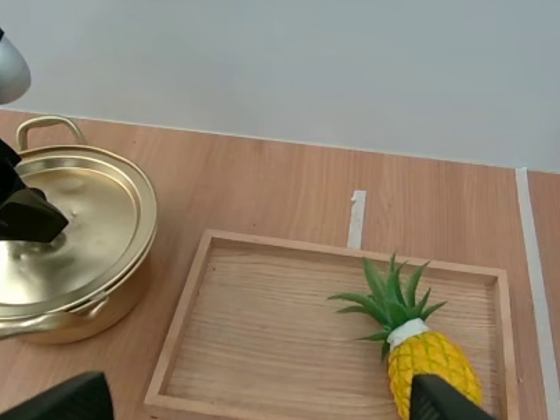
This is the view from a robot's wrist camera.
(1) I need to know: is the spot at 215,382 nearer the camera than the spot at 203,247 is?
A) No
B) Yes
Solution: B
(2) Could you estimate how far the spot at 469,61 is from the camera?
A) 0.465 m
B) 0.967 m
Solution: A
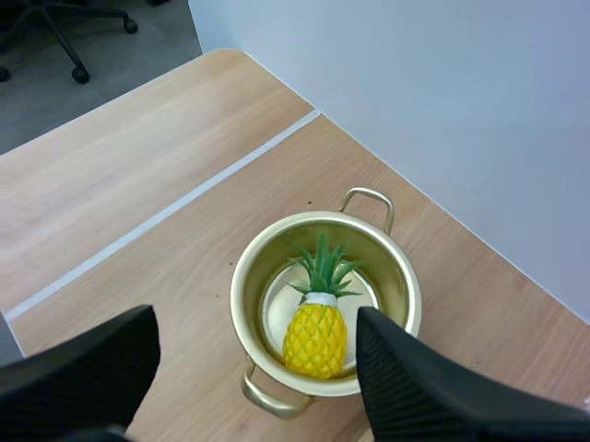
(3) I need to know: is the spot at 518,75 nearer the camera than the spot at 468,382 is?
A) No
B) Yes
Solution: A
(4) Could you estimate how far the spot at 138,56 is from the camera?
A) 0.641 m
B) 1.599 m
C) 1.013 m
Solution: B
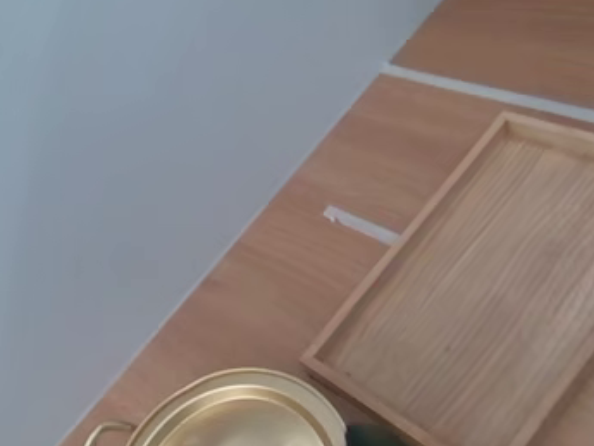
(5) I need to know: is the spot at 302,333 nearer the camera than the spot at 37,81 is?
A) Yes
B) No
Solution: B
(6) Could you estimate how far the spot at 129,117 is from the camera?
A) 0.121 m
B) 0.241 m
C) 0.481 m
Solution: C
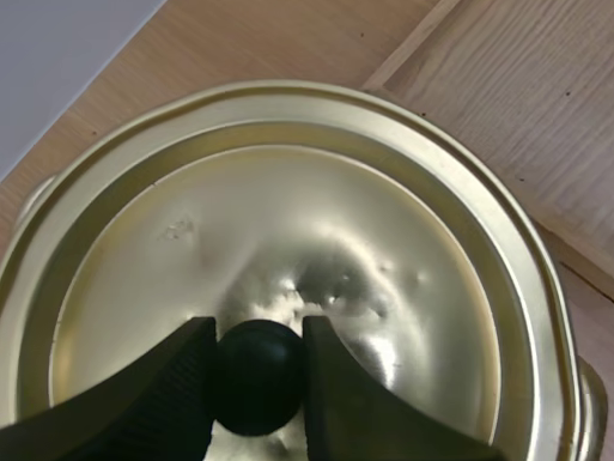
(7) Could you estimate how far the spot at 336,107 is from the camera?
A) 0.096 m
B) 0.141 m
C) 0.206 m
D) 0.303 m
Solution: B
